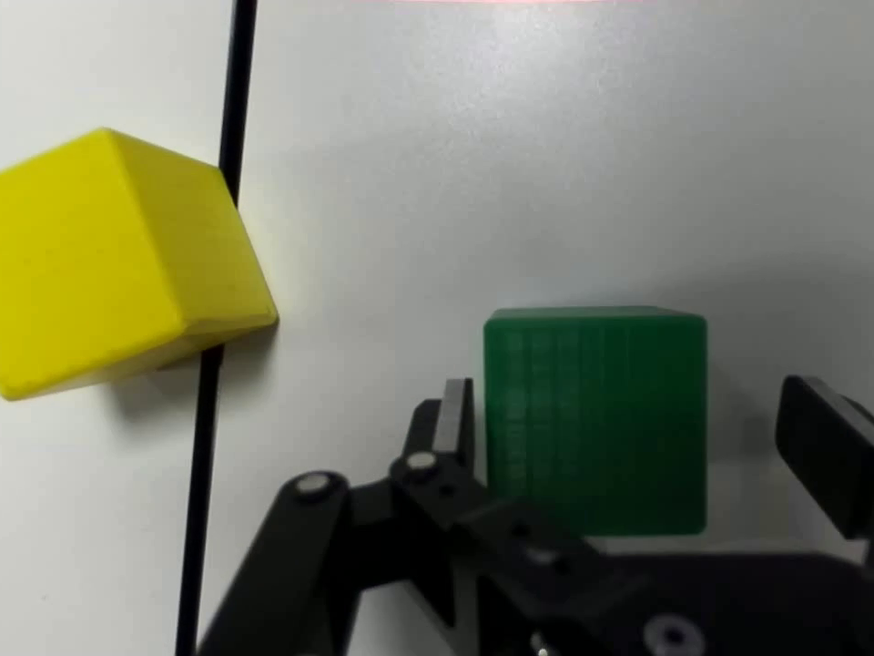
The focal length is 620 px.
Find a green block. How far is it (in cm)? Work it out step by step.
Pixel: (594, 370)
Edges: (595, 307), (595, 534)
Span in the image = 534 - 307 = 227 px
Physical span ≈ 5.0 cm
Depth = focal length × physical span / span in the image = 620 × 5.0 / 227 = 13.7 cm
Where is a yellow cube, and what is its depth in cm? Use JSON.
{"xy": [96, 249], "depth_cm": 13.9}
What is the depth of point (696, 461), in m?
0.137
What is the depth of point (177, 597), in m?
0.198
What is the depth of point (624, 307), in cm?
17.2
